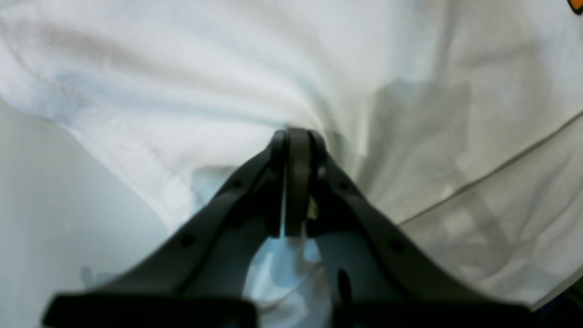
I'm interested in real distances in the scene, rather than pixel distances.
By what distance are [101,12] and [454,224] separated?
0.211 metres

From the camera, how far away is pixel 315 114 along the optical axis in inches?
5.10

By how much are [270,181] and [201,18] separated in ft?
0.259

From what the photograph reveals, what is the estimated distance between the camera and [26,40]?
10.4cm

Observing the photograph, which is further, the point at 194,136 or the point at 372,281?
the point at 194,136

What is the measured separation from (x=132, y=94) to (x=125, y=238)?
73 mm

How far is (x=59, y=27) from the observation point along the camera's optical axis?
4.13 inches

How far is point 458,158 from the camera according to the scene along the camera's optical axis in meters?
0.140

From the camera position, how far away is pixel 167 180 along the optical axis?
12.5 centimetres

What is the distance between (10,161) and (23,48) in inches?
2.11

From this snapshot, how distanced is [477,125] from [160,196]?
176 millimetres

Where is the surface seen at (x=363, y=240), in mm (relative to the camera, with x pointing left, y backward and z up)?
(-18, -68, -20)

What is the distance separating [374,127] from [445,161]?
0.047 metres

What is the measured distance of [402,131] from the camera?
0.135 metres

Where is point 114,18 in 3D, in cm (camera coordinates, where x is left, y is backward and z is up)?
(7.9, -10.6, 6.4)

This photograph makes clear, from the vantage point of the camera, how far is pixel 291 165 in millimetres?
98

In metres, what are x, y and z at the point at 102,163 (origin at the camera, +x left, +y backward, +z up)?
(0.095, -0.120, 0.001)

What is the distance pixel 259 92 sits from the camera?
124 millimetres

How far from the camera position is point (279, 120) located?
128 millimetres

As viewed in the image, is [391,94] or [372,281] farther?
[391,94]
